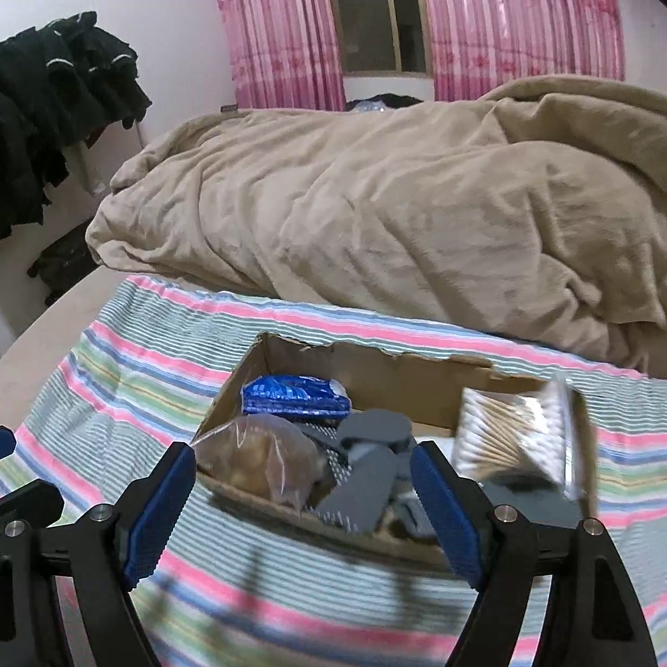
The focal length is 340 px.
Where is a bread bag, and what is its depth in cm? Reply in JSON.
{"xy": [265, 455], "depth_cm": 18.2}
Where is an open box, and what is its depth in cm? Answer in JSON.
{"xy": [363, 369], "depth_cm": 24.9}
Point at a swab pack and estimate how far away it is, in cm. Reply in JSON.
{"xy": [509, 434], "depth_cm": 17.0}
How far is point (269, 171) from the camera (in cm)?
44.8
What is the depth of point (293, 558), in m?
0.19
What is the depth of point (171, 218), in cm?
46.3
